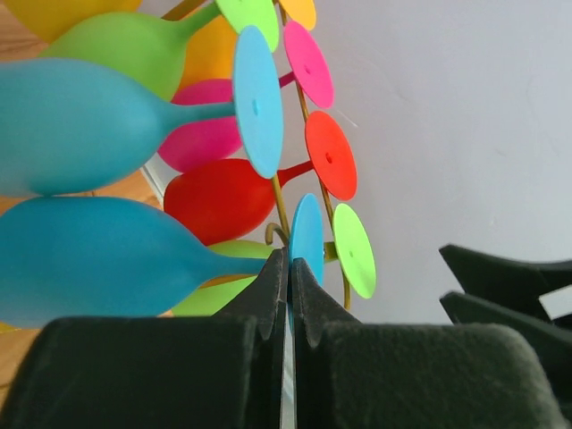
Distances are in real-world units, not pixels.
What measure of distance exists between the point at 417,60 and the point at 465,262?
0.296m

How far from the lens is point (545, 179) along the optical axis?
19.16 inches

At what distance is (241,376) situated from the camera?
1.34 inches

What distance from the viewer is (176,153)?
1.096 ft

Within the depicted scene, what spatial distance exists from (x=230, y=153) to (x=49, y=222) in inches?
8.03

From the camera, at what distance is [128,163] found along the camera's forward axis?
0.163 m

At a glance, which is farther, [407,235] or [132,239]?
[407,235]

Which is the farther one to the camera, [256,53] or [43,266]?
[256,53]

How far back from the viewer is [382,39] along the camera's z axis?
0.463 meters

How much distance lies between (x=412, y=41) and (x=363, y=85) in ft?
0.269

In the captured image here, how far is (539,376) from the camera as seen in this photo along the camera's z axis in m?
0.032

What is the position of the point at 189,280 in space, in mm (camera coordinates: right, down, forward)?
(-45, 27, 152)

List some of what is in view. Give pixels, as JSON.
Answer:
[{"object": "blue wine glass", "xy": [98, 259]}]

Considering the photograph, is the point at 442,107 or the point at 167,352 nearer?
the point at 167,352

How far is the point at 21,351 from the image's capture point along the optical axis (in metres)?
0.348

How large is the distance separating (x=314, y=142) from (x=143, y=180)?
0.390 metres

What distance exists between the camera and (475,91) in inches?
18.20

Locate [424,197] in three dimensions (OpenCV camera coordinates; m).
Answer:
(0.207, -0.032, 0.543)
